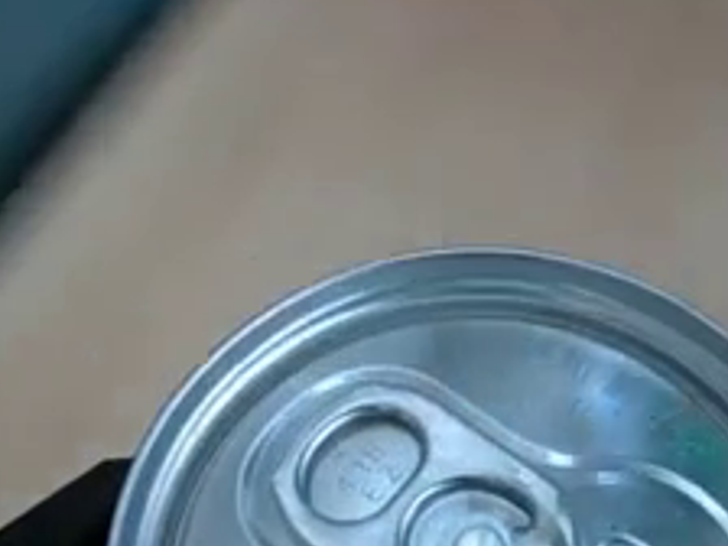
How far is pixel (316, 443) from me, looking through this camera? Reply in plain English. 2.9 inches.
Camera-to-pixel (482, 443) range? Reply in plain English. 2.9 inches or so.
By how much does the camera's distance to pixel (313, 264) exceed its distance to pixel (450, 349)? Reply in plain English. Just about 8.0 inches.
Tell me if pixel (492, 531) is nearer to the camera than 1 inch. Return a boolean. False
